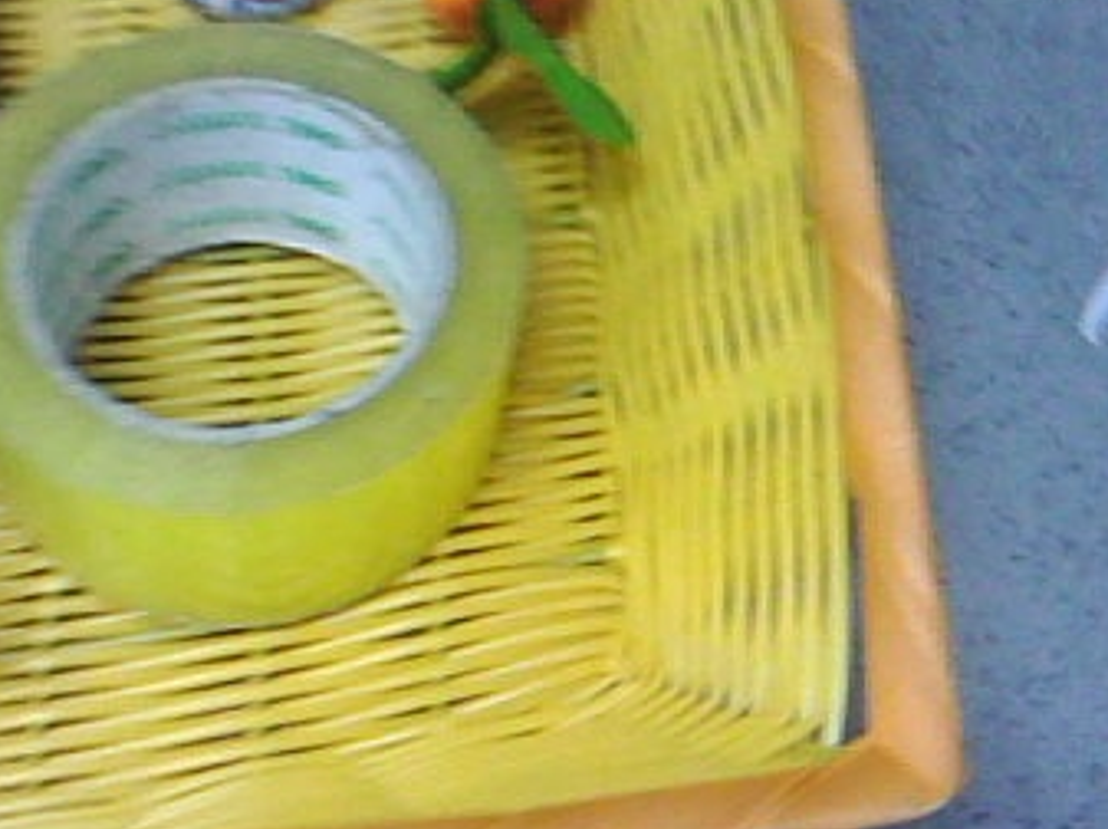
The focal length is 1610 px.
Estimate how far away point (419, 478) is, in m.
0.295
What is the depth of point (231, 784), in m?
0.300
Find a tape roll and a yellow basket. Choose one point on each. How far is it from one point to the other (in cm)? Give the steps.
Tape roll: at (175, 143), depth ≈ 32.8 cm
Yellow basket: at (623, 669), depth ≈ 31.8 cm
Gap in the image plane ≈ 13.8 cm
Depth gap = 32.8 - 31.8 = 1.0 cm
Straight-line distance = √(gap in the image plane² + depth gap²) = √(13.8² + 1.0²) = 13.8 cm
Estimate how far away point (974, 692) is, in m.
0.330
